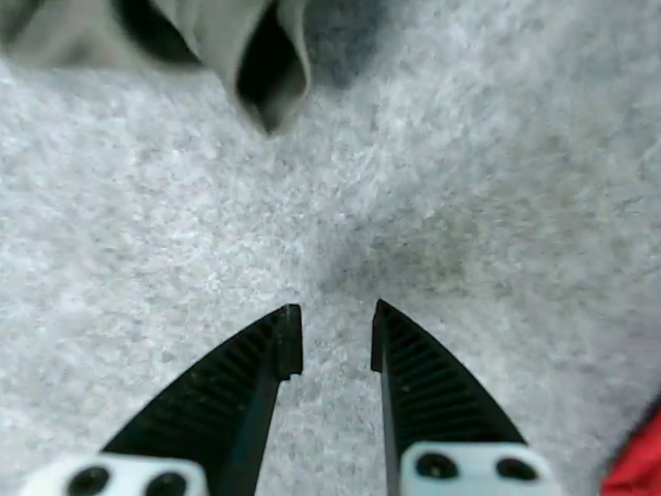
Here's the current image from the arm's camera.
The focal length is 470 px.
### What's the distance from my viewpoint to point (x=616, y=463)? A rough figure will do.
17 centimeters

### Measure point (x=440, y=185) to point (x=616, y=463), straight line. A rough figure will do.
13 centimeters

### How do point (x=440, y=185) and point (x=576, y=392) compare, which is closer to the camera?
point (x=440, y=185)

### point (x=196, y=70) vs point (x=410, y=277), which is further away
point (x=410, y=277)

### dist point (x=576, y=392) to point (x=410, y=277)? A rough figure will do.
7 centimeters

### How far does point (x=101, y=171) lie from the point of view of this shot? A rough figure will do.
13 centimeters

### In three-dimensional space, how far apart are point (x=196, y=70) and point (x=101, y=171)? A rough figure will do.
4 centimeters

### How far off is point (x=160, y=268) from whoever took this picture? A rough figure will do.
14 centimeters

